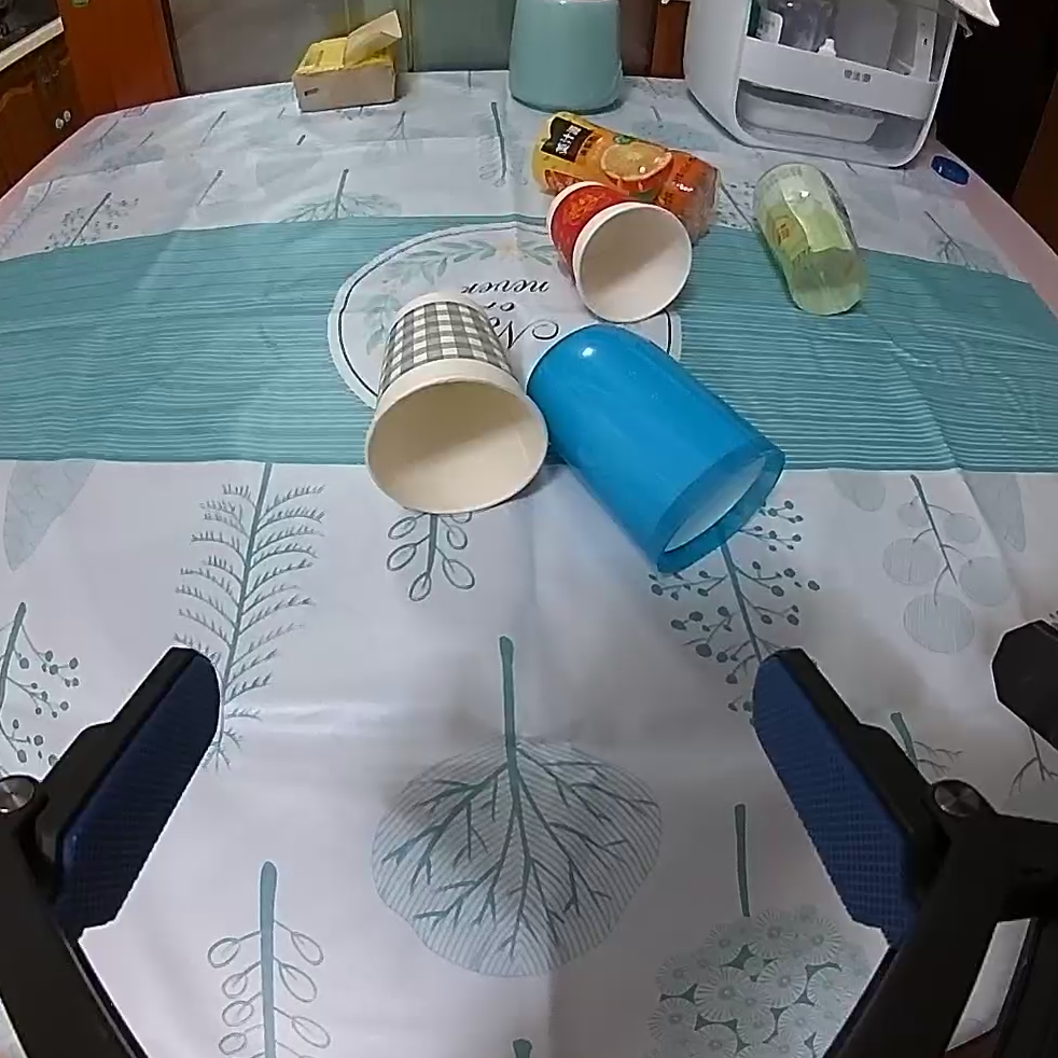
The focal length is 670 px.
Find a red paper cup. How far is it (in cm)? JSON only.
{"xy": [624, 248], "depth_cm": 34.6}
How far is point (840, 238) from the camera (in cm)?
34.9
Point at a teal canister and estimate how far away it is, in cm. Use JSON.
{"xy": [565, 54], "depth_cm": 53.2}
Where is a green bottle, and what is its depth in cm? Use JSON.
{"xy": [804, 224], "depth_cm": 36.3}
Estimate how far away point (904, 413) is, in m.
0.332
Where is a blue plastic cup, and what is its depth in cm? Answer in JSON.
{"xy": [654, 443], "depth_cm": 24.6}
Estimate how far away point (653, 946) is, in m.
0.177
